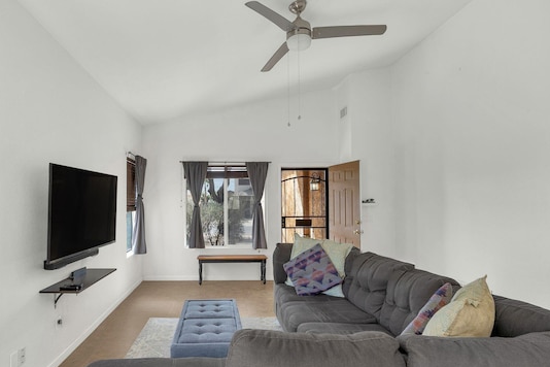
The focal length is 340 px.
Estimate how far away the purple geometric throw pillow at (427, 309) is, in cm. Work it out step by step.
Opposite edges: (449, 283), (405, 335)
Physical span ≈ 34.4 cm
Span in the image = √((449 − 405)² + (335 − 283)²) = 68 px
Depth = focal length × physical span ÷ span in the image = 340 × 34.4 ÷ 68 = 172.0 cm
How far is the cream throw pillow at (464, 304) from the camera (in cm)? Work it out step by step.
Opposite edges: (425, 326), (494, 326)
Physical span ≈ 27.9 cm
Span in the image = 494 − 425 = 69 px
Depth = focal length × physical span ÷ span in the image = 340 × 27.9 ÷ 69 = 137.5 cm
